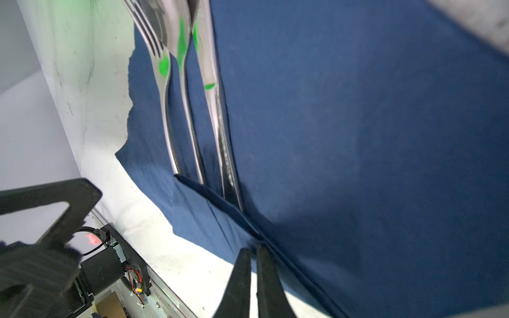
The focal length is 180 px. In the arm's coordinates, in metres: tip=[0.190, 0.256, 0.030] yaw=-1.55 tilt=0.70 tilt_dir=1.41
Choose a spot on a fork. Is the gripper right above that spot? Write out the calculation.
Fork: pixel (158, 51)
Where the gripper would land: (258, 245)
Offset right in the image ≈ -0.080 m
Offset up in the image ≈ 0.098 m
Image right, in the arm's axes = (cos(yaw), sin(yaw)) = (cos(-1.55), sin(-1.55)) = (0.021, -1.000)
Image up, in the arm's axes = (-sin(yaw), cos(yaw)) = (1.000, 0.021)
Move = offset right * image right + offset up * image up = -0.080 * (0.021, -1.000) + 0.098 * (1.000, 0.021) = (0.096, 0.082) m
Target = tip + move = (0.190, 0.256) + (0.096, 0.082) = (0.286, 0.338) m
Distance to move = sqrt(0.096^2 + 0.082^2) = 0.126 m
Lined up (within 0.02 m)? 0.126 >= 0.02, so no
